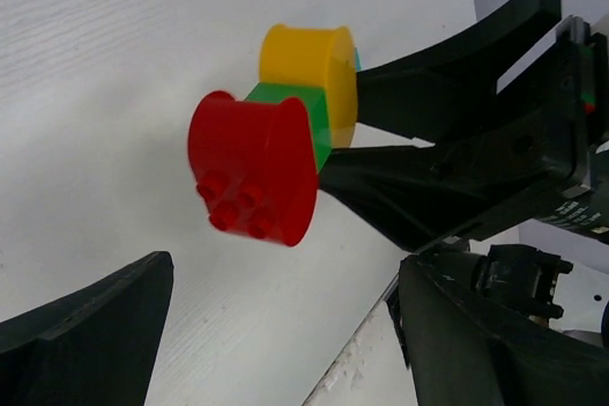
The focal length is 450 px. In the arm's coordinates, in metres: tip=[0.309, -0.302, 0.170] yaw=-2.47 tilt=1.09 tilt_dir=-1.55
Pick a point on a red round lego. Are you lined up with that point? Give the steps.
Red round lego: at (251, 152)
Spot straight below the gripper: (84, 224)
Error right in the image ≈ -0.007 m, after correcting for the viewing angle (in raw pixels, the point is right of the landing spot)
Error up in the image ≈ 0.036 m
Image right, in the arm's axes = (cos(yaw), sin(yaw)) = (cos(-2.47), sin(-2.47)) = (-0.783, -0.622)
Image up, in the arm's axes = (-sin(yaw), cos(yaw)) = (0.622, -0.783)
Move = error right * image right + error up * image up = -0.007 * (-0.783, -0.622) + 0.036 * (0.622, -0.783) = (0.028, -0.024) m
New position = tip + move = (0.309, -0.302) + (0.028, -0.024) = (0.337, -0.326) m
Distance to move = sqrt(0.028^2 + (-0.024)^2) = 0.037 m
Lined up (within 0.02 m)? 0.037 >= 0.02, so no
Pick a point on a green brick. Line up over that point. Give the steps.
Green brick: at (269, 91)
Spot straight below the gripper: (84, 224)
Error right in the image ≈ 0.028 m
Error up in the image ≈ 0.063 m
Image right, in the arm's axes = (cos(yaw), sin(yaw)) = (cos(-2.47), sin(-2.47)) = (-0.783, -0.622)
Image up, in the arm's axes = (-sin(yaw), cos(yaw)) = (0.622, -0.783)
Move = error right * image right + error up * image up = 0.028 * (-0.783, -0.622) + 0.063 * (0.622, -0.783) = (0.017, -0.067) m
New position = tip + move = (0.309, -0.302) + (0.017, -0.067) = (0.326, -0.369) m
Distance to move = sqrt(0.017^2 + (-0.067)^2) = 0.069 m
Lined up to begin with (within 0.02 m)? 0.069 >= 0.02, so no
